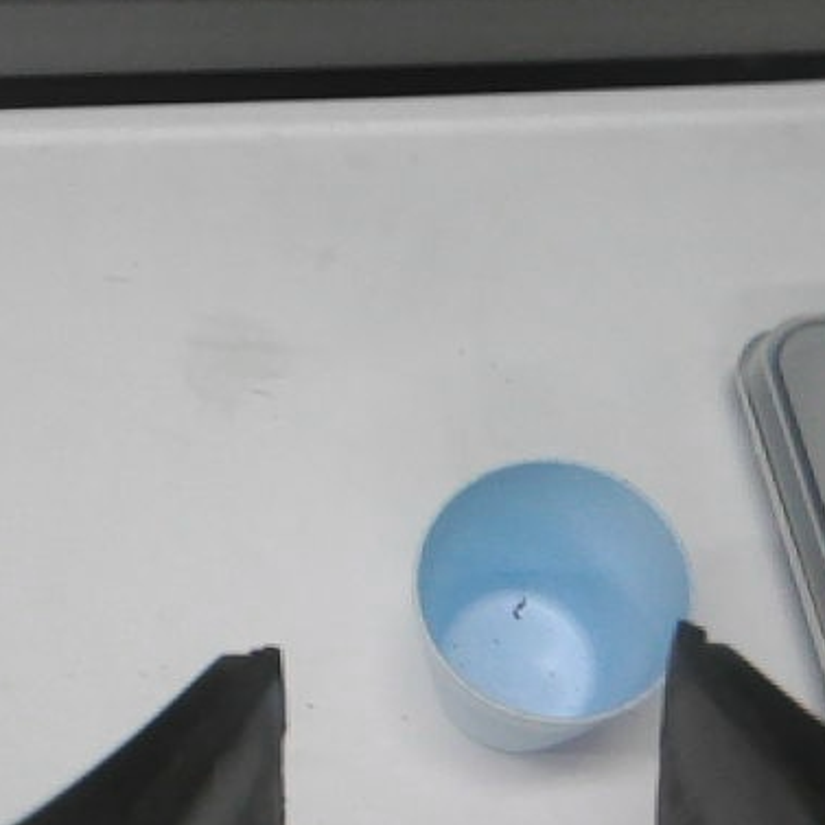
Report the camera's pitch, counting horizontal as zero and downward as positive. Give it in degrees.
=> roughly 60 degrees
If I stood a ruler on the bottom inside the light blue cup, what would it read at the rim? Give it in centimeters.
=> roughly 7.6 centimeters
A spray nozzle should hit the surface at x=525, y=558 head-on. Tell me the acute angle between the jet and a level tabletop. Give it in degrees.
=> roughly 5 degrees
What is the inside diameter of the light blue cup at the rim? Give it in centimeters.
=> roughly 7.2 centimeters
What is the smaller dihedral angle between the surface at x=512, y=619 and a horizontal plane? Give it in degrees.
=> roughly 5 degrees
